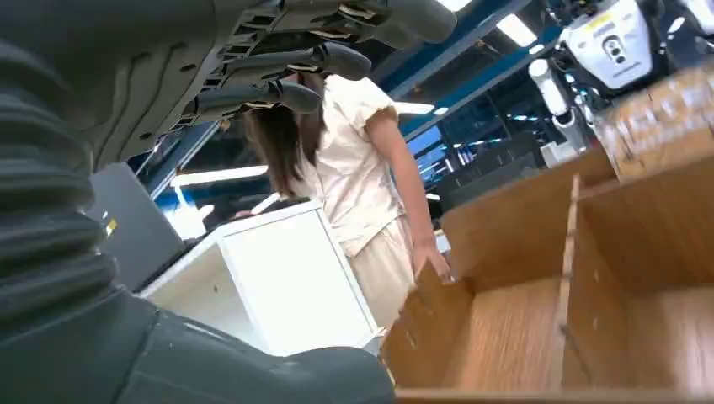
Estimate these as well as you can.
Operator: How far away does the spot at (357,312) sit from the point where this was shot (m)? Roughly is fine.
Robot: 0.59 m
